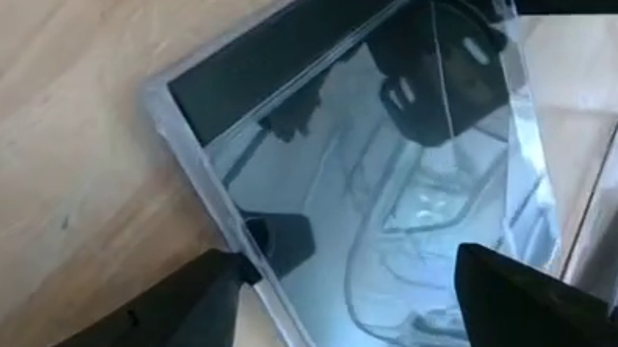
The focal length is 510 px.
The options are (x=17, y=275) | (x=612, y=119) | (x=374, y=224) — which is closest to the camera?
(x=17, y=275)

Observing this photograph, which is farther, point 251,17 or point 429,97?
point 429,97

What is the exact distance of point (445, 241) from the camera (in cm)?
14.7

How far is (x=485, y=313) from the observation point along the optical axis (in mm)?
92

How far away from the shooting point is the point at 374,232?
4.98 inches

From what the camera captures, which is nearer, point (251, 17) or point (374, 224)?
point (251, 17)

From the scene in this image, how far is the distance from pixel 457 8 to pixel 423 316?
0.087m

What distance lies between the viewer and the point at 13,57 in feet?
0.241

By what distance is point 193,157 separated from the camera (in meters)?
0.094

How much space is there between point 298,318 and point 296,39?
6.1 centimetres

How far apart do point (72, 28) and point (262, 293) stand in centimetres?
6.1

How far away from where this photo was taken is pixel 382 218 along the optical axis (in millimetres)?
128

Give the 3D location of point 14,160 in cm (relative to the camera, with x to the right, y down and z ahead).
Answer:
(-4.4, -0.2, 7.5)

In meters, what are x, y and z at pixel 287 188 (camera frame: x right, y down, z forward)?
(-0.005, 0.003, 0.108)

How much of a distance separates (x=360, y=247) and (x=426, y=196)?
2.8 centimetres

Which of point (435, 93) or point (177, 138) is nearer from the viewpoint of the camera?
point (177, 138)

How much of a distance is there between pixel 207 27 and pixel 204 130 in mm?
19

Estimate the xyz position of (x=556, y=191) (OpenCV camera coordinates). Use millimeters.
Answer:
(94, 7, 195)

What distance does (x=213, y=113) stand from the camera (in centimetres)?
9.5

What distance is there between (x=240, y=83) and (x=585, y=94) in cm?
16.7

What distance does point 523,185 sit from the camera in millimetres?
176

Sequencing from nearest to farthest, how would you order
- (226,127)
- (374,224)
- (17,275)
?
(17,275) < (226,127) < (374,224)

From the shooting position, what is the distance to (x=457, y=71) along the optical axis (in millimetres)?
145
